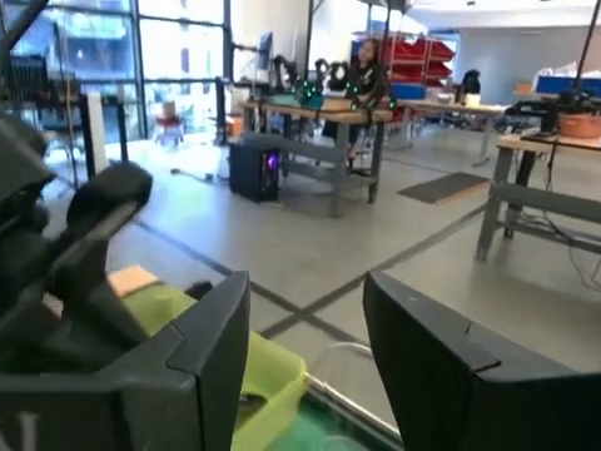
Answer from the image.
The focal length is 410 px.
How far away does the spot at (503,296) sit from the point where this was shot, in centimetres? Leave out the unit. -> 234.0
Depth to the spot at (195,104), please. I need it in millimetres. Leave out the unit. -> 4811
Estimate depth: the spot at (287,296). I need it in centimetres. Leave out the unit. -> 223.2
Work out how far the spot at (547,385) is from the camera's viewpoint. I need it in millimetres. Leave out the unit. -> 49
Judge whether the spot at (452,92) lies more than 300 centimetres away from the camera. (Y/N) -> Y.
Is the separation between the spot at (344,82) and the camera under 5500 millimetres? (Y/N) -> Y.
